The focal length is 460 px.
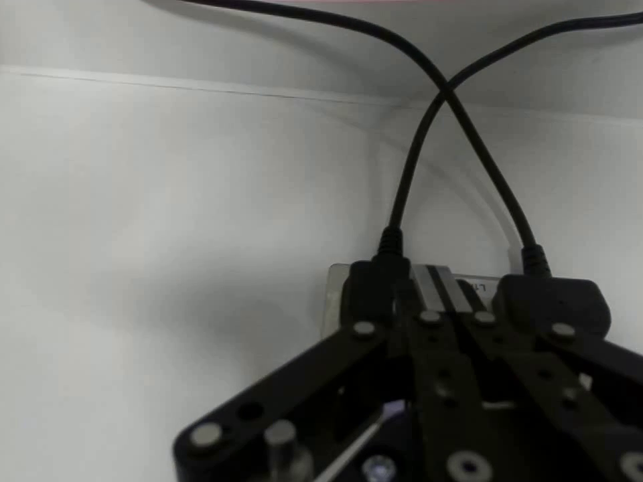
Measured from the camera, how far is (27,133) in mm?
332

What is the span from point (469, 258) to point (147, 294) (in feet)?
0.593

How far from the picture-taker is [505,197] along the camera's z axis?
0.272m

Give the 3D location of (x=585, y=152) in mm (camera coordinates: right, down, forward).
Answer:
(193, -65, 326)

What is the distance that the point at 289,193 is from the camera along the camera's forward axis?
0.977ft

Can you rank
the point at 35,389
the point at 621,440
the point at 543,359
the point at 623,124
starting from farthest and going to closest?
the point at 623,124 → the point at 35,389 → the point at 543,359 → the point at 621,440

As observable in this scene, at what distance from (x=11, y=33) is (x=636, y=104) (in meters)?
0.474

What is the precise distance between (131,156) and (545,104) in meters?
0.306

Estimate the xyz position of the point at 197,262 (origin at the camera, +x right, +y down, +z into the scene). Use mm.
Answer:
(-70, 12, 262)

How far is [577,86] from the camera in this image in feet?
1.086

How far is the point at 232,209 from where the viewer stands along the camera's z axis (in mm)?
288

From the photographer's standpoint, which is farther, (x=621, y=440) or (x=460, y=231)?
(x=460, y=231)

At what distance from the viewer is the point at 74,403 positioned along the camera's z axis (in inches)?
8.30

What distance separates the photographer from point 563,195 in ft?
0.981

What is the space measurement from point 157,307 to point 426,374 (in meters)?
0.184

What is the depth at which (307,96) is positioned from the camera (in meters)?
0.364

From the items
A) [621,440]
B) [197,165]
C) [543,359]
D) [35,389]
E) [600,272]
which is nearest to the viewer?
[621,440]

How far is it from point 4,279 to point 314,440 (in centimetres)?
23.0

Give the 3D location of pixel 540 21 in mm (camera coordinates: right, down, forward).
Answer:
(146, -146, 300)

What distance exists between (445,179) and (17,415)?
0.268 m

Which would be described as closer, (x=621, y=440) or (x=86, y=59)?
(x=621, y=440)

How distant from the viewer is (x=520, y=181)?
0.307 m

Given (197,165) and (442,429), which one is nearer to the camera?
(442,429)
